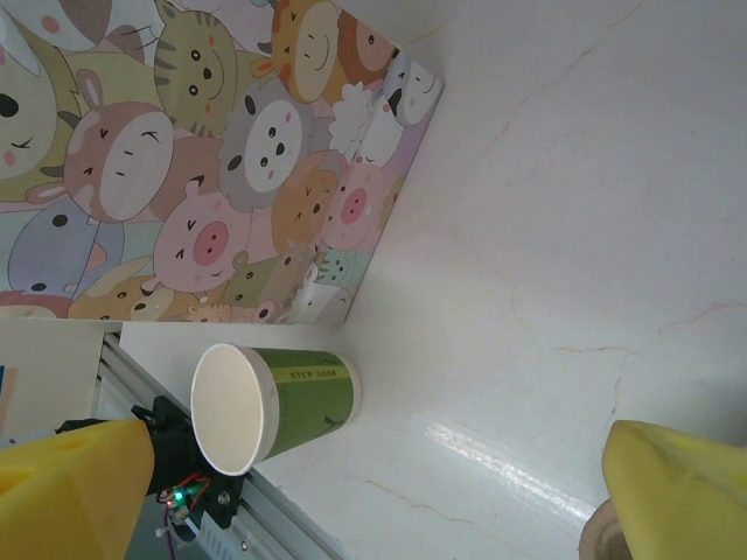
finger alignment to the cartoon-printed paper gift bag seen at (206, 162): 8.7 centimeters to the left; 2.1 centimeters up
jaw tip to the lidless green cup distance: 20.9 centimeters
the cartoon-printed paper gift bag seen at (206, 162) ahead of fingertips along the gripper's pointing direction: 16.5 centimeters
